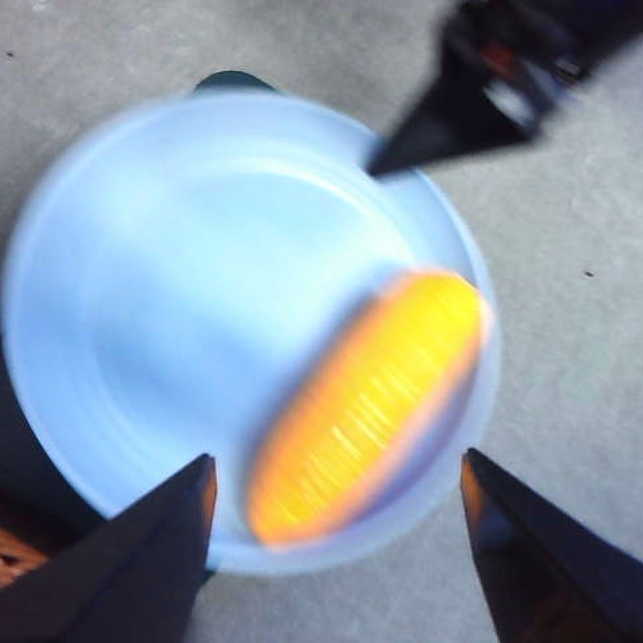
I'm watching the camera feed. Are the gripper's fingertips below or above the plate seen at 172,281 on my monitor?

Below.

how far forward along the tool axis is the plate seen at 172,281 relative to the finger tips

0.157 m.

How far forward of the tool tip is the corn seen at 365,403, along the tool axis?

0.127 m.

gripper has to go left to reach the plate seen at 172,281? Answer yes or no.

Yes.

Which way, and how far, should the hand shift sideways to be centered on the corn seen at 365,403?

Right 0.009 m.

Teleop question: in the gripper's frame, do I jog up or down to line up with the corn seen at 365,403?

Down.

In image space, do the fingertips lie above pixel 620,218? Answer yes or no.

No.

